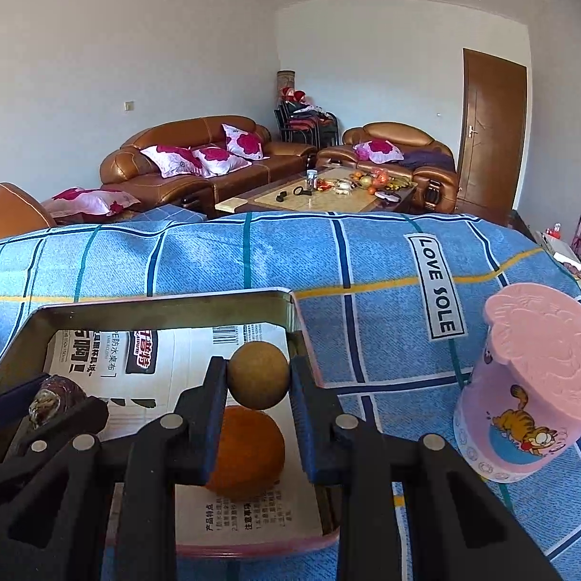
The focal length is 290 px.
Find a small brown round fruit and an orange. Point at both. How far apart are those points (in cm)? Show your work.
Small brown round fruit: at (259, 376), depth ~ 10.6 cm
Orange: at (252, 457), depth ~ 11.0 cm
Gap across the image ~ 3.9 cm
Depth gap = 11.0 - 10.6 = 0.4 cm
Straight-line distance = sqrt(gap across the image**2 + depth gap**2) = sqrt(3.9**2 + 0.4**2) = 3.9 cm
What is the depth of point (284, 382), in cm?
10.9
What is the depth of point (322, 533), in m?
0.099
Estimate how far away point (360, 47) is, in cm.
269.1
